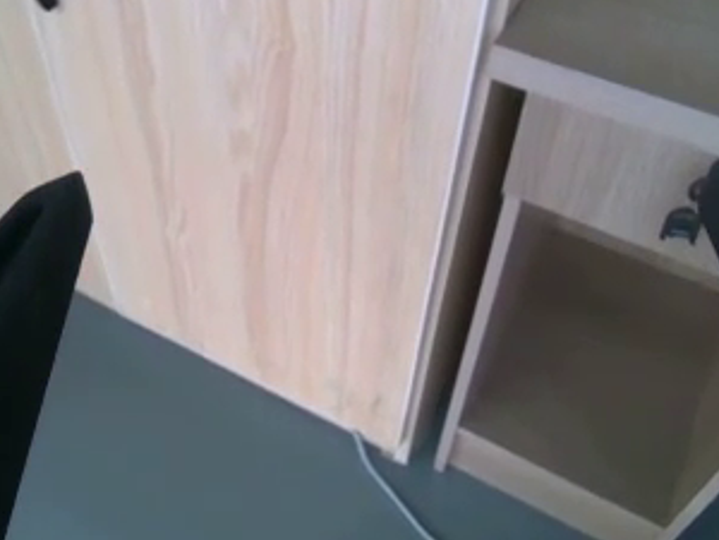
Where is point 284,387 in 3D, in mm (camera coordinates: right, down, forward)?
(-101, 156, 1042)

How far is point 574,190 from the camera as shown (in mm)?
621

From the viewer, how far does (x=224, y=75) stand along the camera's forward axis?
26.89 inches

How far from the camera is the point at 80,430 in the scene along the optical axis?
1096mm

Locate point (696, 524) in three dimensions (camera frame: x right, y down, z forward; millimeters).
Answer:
(446, 338, 1092)

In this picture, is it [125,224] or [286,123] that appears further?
[125,224]

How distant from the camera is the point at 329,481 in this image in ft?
3.532

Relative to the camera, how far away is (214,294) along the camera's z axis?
0.952m

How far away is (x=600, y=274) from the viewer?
1.139m

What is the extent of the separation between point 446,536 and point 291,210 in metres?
0.520

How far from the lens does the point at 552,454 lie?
0.992 metres

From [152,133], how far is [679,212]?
49.9 cm

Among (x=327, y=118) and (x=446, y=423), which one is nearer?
(x=327, y=118)

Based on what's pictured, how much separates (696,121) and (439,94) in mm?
180

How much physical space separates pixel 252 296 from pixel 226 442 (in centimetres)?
28.1

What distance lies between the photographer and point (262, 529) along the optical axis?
1.037 meters

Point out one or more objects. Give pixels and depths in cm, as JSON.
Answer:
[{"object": "cabinet door", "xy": [269, 94], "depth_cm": 67.5}]

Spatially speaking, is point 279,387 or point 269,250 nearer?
point 269,250
